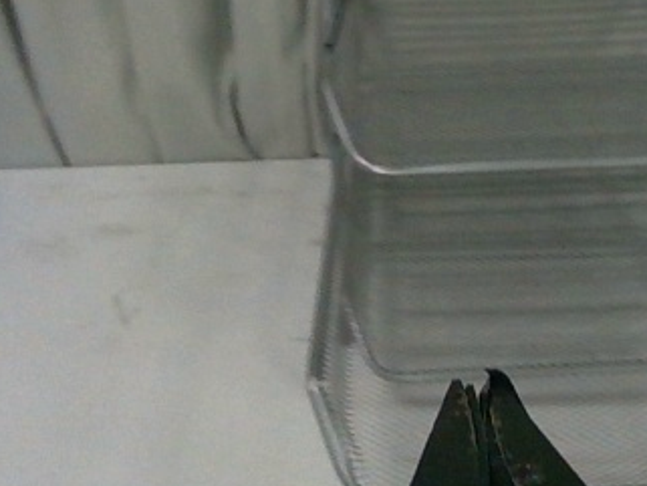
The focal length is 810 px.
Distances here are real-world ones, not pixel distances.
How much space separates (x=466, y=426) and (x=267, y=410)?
396 mm

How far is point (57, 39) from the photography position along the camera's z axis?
2.165ft

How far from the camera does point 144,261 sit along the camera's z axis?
614 mm

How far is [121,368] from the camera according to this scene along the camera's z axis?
1.692ft

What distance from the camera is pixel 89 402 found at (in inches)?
19.36

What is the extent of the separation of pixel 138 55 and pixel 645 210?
1.421ft

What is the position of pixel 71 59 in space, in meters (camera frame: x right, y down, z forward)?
(-0.207, -0.152, 0.672)

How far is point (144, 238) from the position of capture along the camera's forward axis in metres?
0.637

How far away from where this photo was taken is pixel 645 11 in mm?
628

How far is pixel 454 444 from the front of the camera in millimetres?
84

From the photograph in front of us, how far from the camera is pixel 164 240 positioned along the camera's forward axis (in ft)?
2.083

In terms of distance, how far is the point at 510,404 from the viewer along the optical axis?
0.091 m

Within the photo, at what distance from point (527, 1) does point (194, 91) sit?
0.288 m

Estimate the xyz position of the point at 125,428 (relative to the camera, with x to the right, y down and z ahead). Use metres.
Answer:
(-0.112, 0.106, 0.471)

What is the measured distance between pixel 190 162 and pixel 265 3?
0.550ft

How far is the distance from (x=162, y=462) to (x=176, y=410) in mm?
40

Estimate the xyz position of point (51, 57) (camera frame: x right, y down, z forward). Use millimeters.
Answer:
(-222, -152, 667)

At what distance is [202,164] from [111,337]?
232mm
